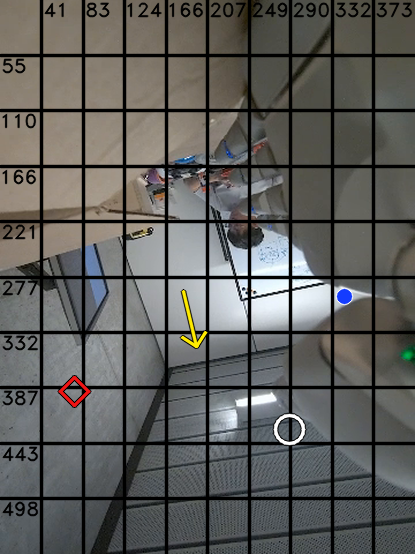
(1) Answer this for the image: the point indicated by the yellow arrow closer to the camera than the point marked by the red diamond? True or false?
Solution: False.
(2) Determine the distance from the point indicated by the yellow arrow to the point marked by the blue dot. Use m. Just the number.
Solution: 1.35
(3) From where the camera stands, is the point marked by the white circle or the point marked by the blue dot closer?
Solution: point marked by the white circle
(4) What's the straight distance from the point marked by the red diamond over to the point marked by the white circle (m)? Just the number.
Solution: 1.21
